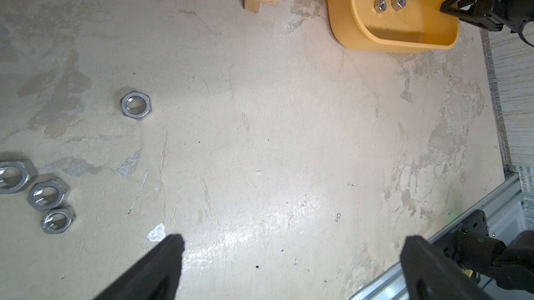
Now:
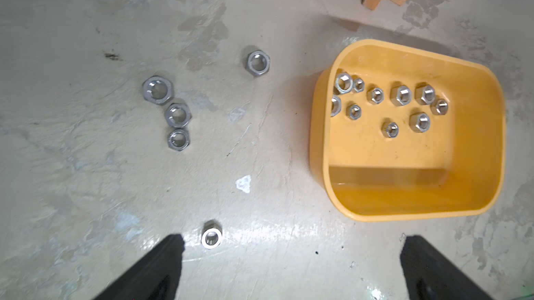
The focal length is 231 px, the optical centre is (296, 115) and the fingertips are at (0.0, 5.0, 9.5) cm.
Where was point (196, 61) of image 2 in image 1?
[56, 125]
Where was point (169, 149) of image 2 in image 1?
[48, 235]
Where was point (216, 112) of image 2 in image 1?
[100, 173]
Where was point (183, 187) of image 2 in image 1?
[82, 267]
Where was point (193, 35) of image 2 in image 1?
[42, 96]
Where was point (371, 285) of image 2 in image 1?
[318, 271]
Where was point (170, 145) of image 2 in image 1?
[46, 230]
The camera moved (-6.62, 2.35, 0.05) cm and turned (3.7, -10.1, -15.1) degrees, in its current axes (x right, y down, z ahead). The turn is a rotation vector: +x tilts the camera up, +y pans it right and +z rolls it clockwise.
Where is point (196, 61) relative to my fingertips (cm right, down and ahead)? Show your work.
Match in image 1: (56, 125)
Lens distortion: small
Without the rotation = (56, 125) rotated by (-3.7, 10.1, 15.1) degrees = (131, 88)
Parallax in x = 131 - 196 = -65 px
Pixels from centre = 131 - 296 = -165 px
Depth = (focal length * move right - pixels from centre * move ahead) / parallax = (231 * (-6.62) - (-165) * 0.05) / (-65) = (-1529.22 - (-8.25)) / (-65) = -1520.97 / (-65) = 23.4 cm
Right of the camera: about -10.1 cm
Down from the camera: about -5.1 cm
From the fingertips = (right, down, depth) - fingertips = (-10.1, -5.1, 23.4) - (0.0, 5.0, 9.5) = (-10.1, -10.1, 13.9) cm
Would the fingertips close on that exact spot? no
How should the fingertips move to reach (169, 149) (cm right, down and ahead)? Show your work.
Match in image 1: (48, 235)
Lens distortion: small
Without the rotation = (48, 235) rotated by (-3.7, 10.1, 15.1) degrees = (98, 178)
Parallax in x = 98 - 169 = -71 px
Pixels from centre = 98 - 296 = -198 px
Depth = (focal length * move right - pixels from centre * move ahead) / parallax = (231 * (-6.62) - (-198) * 0.05) / (-71) = (-1529.22 - (-9.9)) / (-71) = -1519.32 / (-71) = 21.4 cm
Right of the camera: about -11.8 cm
Down from the camera: about 3.0 cm
From the fingertips = (right, down, depth) - fingertips = (-11.8, 3.0, 21.4) - (0.0, 5.0, 9.5) = (-11.8, -2.0, 11.9) cm
Would the fingertips close on that exact spot? no
